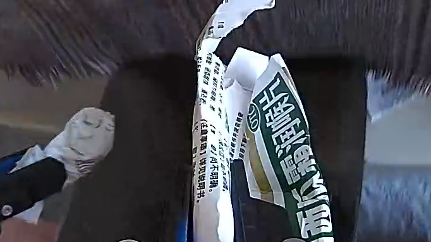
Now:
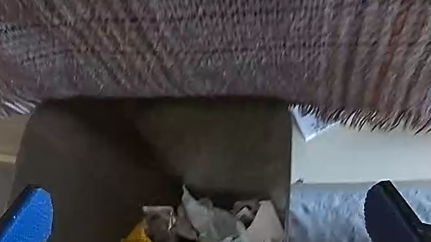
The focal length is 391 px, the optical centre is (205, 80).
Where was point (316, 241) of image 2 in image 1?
[375, 222]
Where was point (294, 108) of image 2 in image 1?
[368, 74]
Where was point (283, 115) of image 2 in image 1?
[359, 80]
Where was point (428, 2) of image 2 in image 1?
out of view
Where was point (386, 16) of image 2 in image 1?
out of view
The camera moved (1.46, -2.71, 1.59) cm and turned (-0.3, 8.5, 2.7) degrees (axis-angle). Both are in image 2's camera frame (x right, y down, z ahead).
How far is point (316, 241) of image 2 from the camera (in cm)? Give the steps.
Match in image 1: (375, 222)
Lens distortion: too large to triangulate
Depth by eye ≈ 38.1 cm
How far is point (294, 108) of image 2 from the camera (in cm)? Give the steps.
Match in image 1: (368, 74)
Lens distortion: too large to triangulate
Depth by eye ≈ 21.4 cm
